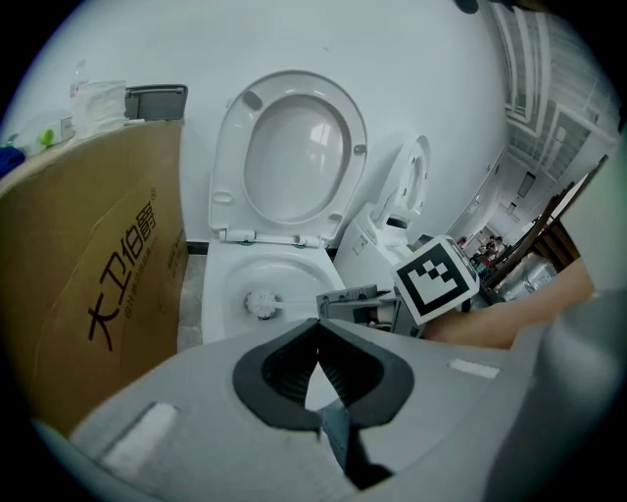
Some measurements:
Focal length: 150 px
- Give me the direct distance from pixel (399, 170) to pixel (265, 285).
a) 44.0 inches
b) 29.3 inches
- b
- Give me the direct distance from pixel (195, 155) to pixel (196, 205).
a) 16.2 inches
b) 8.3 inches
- b
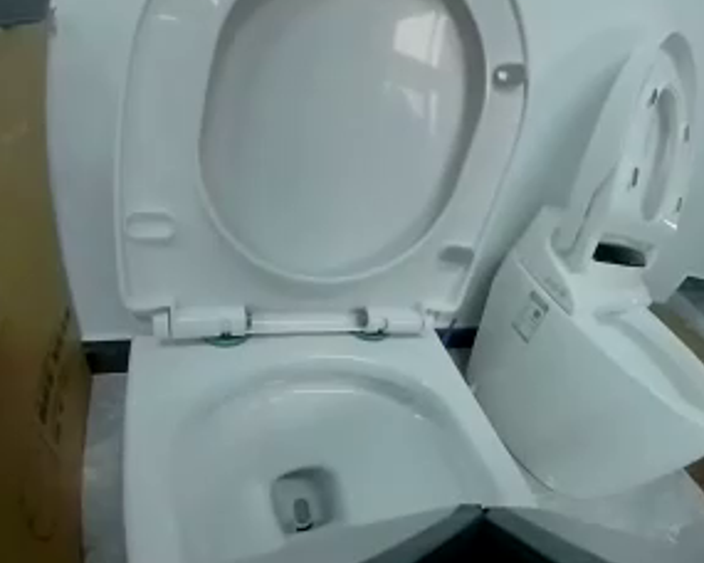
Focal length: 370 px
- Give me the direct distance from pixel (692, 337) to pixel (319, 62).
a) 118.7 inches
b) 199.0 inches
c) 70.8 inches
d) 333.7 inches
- c
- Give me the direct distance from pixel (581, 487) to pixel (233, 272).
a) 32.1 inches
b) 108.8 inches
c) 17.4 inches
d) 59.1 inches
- a
